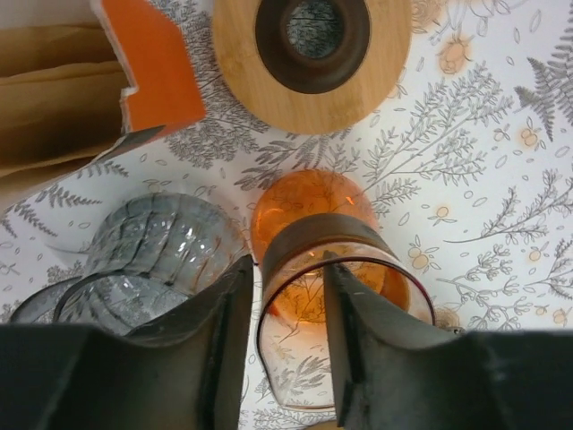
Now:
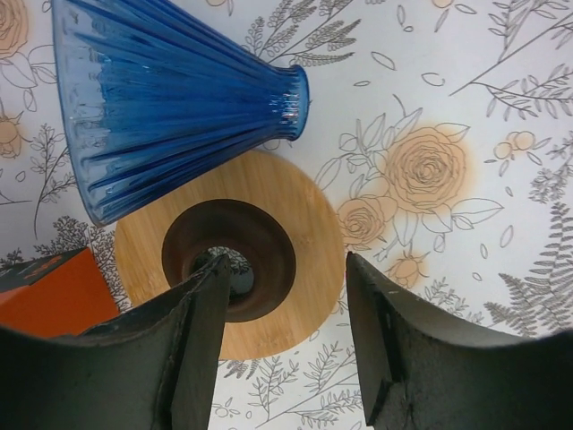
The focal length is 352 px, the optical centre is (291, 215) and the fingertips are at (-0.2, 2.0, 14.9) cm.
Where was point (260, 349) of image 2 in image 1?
[334, 122]
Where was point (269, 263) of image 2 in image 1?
[354, 25]
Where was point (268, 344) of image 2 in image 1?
[341, 117]
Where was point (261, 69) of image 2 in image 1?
out of view
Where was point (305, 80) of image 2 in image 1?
out of view
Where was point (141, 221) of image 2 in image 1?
out of view
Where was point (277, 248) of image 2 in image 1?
[360, 13]
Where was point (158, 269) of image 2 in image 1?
[251, 37]
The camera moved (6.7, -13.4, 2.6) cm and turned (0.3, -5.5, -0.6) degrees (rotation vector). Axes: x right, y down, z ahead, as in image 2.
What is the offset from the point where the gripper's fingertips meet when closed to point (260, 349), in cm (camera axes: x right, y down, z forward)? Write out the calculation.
Match in image 1: (334, 122)
Lens distortion: small
Corrected for the turn = (334, 122) rotated by (-0.3, 5.5, 0.6) degrees = (370, 123)
Shift in y = 123 − 349 = -226 px
Pixels from centre = 123 − 215 = -92 px
Depth = (focal length × move down − pixels from centre × move ahead) / shift = (352 × (-13.4) − (-92) × 2.6) / (-226) = (-4716.8 − (-239.2)) / (-226) = -4477.6 / (-226) = 19.8 cm
Right of the camera = (x − centre x) × depth / focal length = (260 − 291) × 19.8 / 352 = -1.7 cm
Down from the camera = (y − centre y) × depth / focal length = (349 − 215) × 19.8 / 352 = 7.5 cm
Offset = (right, down, depth) − fingertips = (-1.7, 7.5, 19.8) − (-0.2, 2.0, 14.9) = (-1.5, 5.5, 4.9) cm
Between the fingers? no
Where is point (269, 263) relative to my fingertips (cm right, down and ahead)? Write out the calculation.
Match in image 1: (354, 25)
Lens distortion: small
Corrected for the turn = (354, 25) rotated by (-0.3, 5.5, 0.6) degrees = (391, 24)
Shift in y = 24 − 263 = -239 px
Pixels from centre = 24 − 215 = -191 px
Depth = (focal length × move down − pixels from centre × move ahead) / shift = (352 × (-13.4) − (-191) × 2.6) / (-239) = (-4716.8 − (-496.6)) / (-239) = -4220.2 / (-239) = 17.7 cm
Right of the camera = (x − centre x) × depth / focal length = (269 − 291) × 17.7 / 352 = -1.1 cm
Down from the camera = (y − centre y) × depth / focal length = (263 − 215) × 17.7 / 352 = 2.4 cm
Offset = (right, down, depth) − fingertips = (-1.1, 2.4, 17.7) − (-0.2, 2.0, 14.9) = (-0.9, 0.4, 2.8) cm
Between the fingers? no
